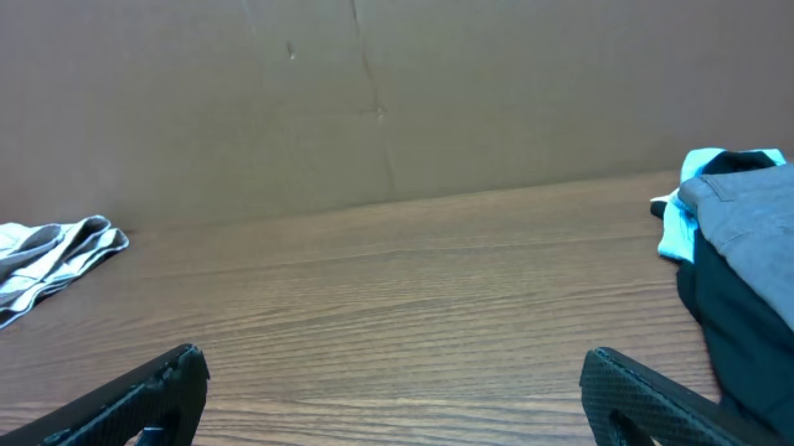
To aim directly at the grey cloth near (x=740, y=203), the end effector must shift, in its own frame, down.
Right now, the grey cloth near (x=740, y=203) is 0.428 metres from the gripper tips.
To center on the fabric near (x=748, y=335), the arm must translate right.
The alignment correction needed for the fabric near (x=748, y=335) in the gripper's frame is 0.239 metres right and 0.111 metres down.
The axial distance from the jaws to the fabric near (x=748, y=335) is 0.143 metres.
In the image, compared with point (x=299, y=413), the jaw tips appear higher.
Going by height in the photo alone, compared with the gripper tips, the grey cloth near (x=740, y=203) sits higher.
